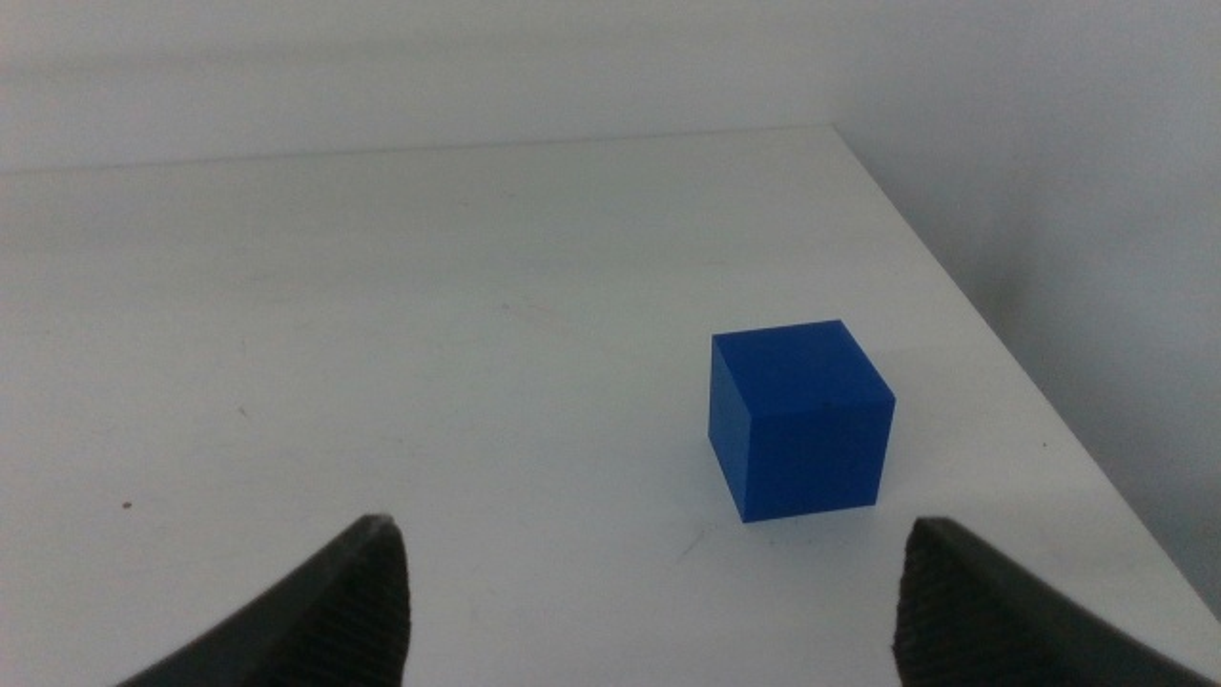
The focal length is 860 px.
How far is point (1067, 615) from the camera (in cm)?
8.8
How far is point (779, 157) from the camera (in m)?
0.599
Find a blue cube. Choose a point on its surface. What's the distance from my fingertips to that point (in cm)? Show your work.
Where the fingertips would meet: pixel (659, 571), depth ~ 11.9 cm
Blue cube: pixel (804, 399), depth ~ 29.2 cm
Forward = object depth - fingertip depth = 29.2 - 11.9 = 17.3 cm
Right of the fingertips ~ 5.9 cm
Down from the fingertips ~ -1.2 cm
Distance = sqrt(forward**2 + right**2 + down**2) = sqrt(17.3**2 + 5.9**2 + (-1.2)**2) = 18.3 cm
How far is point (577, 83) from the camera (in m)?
0.610
